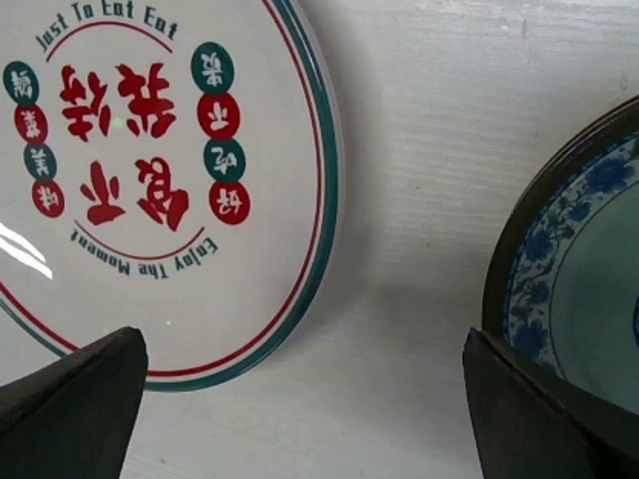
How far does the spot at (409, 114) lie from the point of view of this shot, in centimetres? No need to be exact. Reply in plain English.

Relative to the camera, the spot at (409, 114) sits at a depth of 21 centimetres.

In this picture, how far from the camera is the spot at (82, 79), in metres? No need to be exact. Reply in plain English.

The estimated depth of the spot at (82, 79) from the camera is 0.25 metres.

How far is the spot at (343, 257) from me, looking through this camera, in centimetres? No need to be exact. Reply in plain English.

The range from the camera to the spot at (343, 257) is 24 centimetres.

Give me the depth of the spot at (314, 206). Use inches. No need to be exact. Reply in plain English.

From where the picture was taken, the spot at (314, 206) is about 8 inches away.

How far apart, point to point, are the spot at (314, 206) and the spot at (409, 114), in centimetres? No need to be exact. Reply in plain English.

The distance of the spot at (314, 206) from the spot at (409, 114) is about 5 centimetres.

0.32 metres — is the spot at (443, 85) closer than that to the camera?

Yes.

